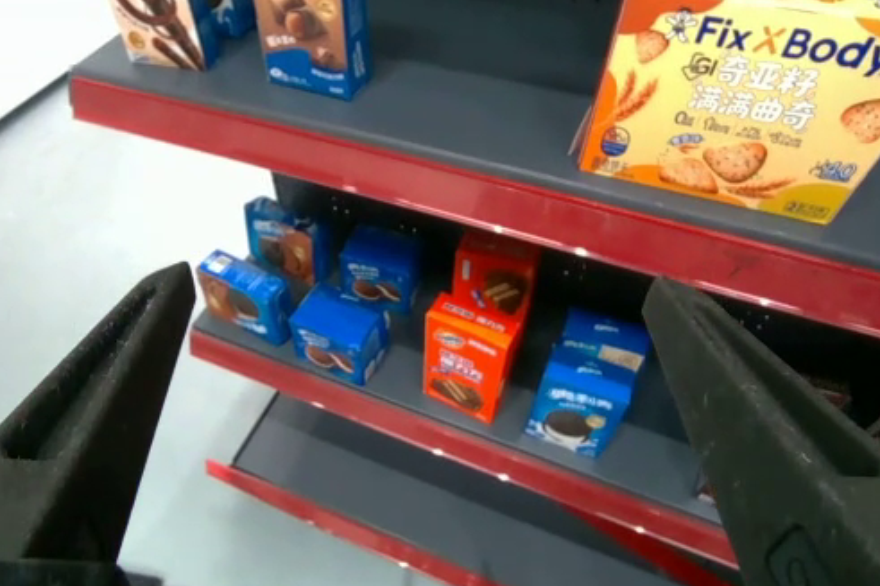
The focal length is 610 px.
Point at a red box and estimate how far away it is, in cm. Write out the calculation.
Pixel: (493, 271)
Opposite edges: (455, 265), (533, 285)
Apparent span = sqrt((533 - 455)^2 + (285 - 265)^2) = 81 px
True span ≈ 10.2 cm
Distance = focal length * true span / apparent span = 610 * 10.2 / 81 = 76.8 cm
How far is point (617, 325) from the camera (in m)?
0.724
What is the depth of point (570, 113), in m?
0.512
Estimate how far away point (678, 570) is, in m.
1.066
